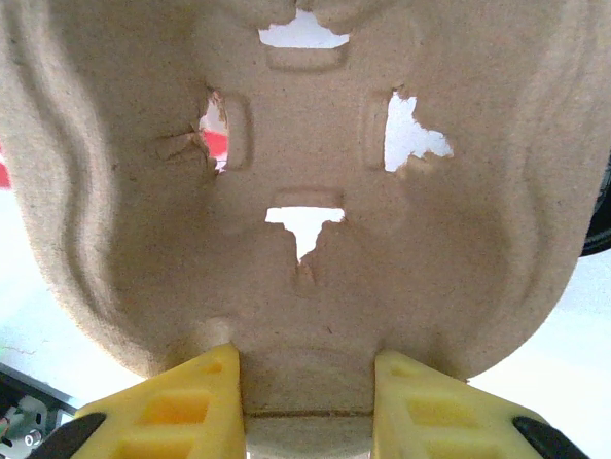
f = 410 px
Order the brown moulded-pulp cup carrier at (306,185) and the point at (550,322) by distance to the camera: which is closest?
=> the brown moulded-pulp cup carrier at (306,185)
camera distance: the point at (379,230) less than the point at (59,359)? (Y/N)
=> Y
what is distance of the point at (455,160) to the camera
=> approx. 8.5 cm
